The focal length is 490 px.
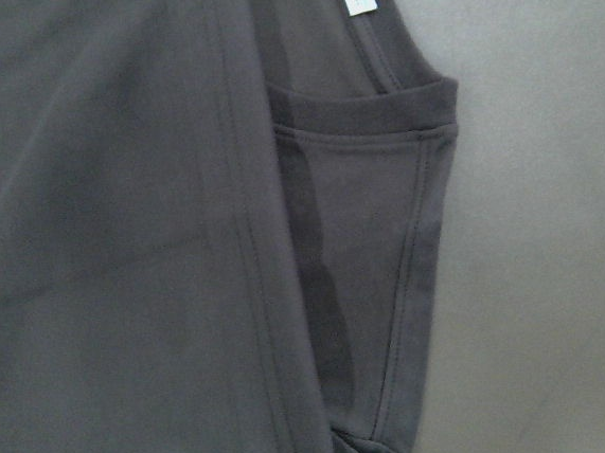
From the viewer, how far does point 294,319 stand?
205 mm

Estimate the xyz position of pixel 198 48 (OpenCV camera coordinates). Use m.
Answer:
(-0.048, -0.083, 0.229)

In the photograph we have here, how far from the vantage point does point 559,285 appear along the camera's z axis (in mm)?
190

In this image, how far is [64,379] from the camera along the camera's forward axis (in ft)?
0.731

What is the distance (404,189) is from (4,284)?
7.55 inches

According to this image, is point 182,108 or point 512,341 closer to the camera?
point 512,341

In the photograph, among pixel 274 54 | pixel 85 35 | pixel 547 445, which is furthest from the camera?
pixel 85 35

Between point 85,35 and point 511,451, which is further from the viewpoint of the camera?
point 85,35

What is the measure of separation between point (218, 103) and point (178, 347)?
0.111 meters

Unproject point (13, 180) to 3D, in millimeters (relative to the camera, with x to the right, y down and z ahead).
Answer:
(-141, -23, 240)

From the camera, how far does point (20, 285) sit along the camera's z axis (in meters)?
0.233

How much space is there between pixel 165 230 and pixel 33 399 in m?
0.099

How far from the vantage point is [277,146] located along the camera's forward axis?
216 millimetres

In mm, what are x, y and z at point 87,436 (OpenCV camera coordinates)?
(-95, 93, 217)

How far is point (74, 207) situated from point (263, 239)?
0.093 m

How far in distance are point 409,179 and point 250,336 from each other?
0.309ft

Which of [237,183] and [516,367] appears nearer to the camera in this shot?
[516,367]

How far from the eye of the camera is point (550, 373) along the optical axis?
187 mm

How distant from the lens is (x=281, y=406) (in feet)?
0.661

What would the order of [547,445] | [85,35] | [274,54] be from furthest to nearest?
[85,35], [274,54], [547,445]

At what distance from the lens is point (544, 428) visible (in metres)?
0.185

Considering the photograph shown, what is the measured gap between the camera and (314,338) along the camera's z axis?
0.668ft

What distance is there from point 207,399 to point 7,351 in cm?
10.1
